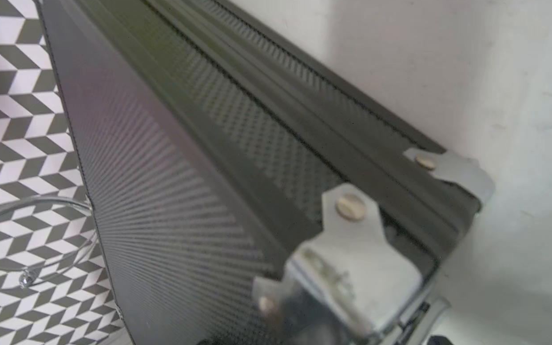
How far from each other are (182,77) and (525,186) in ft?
0.294

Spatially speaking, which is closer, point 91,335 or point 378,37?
point 378,37

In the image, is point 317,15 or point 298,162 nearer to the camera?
point 298,162

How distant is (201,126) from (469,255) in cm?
8.2

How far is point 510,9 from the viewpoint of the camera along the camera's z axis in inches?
2.35

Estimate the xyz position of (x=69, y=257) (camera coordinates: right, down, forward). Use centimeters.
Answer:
(-33.4, 12.9, 50.7)

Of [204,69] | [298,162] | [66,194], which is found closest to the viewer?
[298,162]

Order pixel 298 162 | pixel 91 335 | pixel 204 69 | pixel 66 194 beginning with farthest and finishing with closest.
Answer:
pixel 91 335, pixel 66 194, pixel 204 69, pixel 298 162

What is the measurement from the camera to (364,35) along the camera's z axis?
8.7 centimetres

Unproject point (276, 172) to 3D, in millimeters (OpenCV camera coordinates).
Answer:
(0, 0, 62)

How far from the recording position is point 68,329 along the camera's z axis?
55.8cm

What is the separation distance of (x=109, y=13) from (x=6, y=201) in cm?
44.3

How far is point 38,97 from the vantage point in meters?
0.382

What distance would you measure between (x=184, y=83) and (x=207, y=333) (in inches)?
2.89

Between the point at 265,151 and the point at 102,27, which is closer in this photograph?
the point at 265,151

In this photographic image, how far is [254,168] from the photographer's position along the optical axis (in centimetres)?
6.2

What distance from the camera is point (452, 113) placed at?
7.6 centimetres

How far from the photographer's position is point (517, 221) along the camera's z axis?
0.239ft

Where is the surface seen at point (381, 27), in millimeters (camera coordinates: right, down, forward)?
(30, -38, 82)

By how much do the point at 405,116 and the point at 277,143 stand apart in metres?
0.042

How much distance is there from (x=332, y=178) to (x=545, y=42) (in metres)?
0.050

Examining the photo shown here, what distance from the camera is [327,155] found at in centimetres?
6.6

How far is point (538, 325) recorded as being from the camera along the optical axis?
3.03 inches
